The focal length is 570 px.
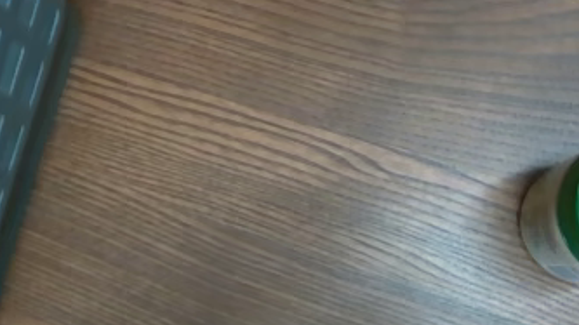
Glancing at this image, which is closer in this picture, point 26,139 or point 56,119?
point 26,139

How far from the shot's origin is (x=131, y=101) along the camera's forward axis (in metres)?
0.352

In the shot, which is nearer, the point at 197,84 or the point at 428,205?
the point at 428,205

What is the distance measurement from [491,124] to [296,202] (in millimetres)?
120

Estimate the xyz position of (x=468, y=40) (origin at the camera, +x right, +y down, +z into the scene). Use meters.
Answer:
(0.105, -0.071, 0.335)

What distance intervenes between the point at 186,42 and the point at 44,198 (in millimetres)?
130

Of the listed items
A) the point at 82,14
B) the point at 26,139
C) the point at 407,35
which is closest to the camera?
the point at 26,139

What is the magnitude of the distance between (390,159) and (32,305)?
230 millimetres

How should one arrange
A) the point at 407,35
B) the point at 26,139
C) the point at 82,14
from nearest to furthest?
the point at 26,139, the point at 407,35, the point at 82,14

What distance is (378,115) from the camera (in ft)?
1.090

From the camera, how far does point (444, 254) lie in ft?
1.024

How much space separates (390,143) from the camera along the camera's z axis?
12.92 inches

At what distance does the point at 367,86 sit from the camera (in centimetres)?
33.7

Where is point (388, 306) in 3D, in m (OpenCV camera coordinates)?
(0.056, 0.081, 0.310)

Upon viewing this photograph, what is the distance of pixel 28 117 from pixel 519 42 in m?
0.279

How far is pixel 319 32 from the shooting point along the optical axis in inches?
13.65

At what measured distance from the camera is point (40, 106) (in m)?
0.323

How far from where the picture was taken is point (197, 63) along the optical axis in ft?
1.154

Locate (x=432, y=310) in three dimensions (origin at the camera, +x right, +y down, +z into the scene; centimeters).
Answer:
(7.9, 8.2, 30.7)

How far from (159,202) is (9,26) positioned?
0.401 ft

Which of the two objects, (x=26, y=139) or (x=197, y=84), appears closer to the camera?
(x=26, y=139)

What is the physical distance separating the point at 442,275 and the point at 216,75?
6.99 inches

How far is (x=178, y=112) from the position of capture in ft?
1.139
